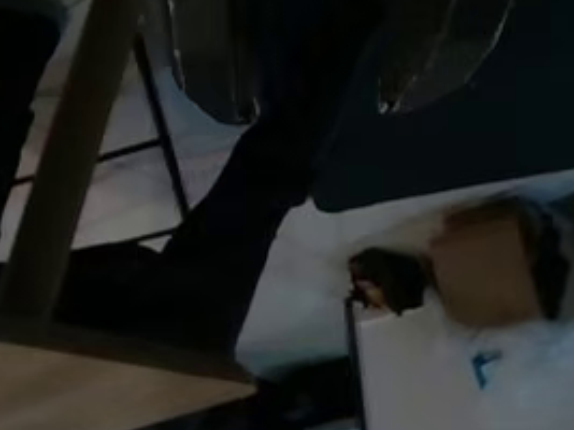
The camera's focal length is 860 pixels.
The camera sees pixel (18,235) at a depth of 65.4 cm.
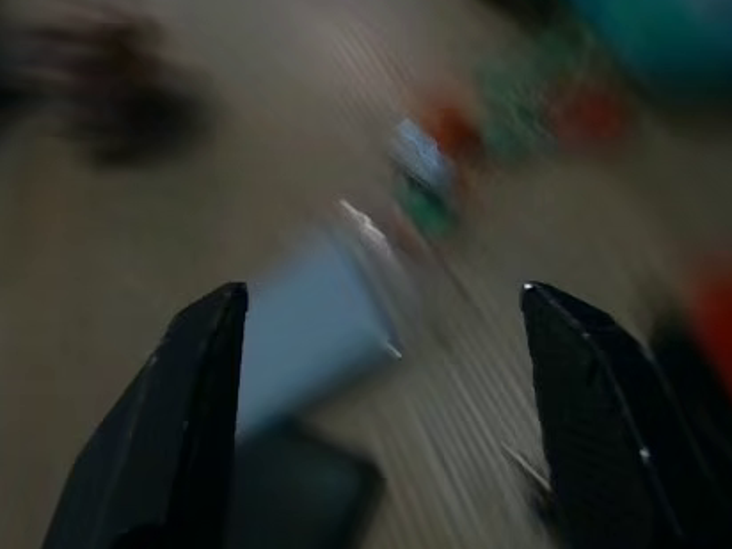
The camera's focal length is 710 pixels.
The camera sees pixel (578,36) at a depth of 22.0 cm.
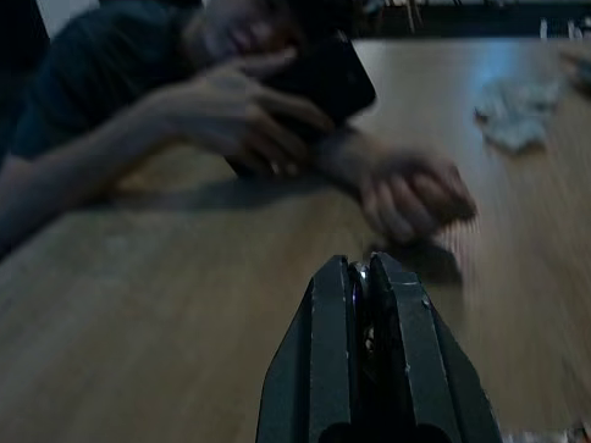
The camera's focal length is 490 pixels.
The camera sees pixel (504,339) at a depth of 27.5 cm.
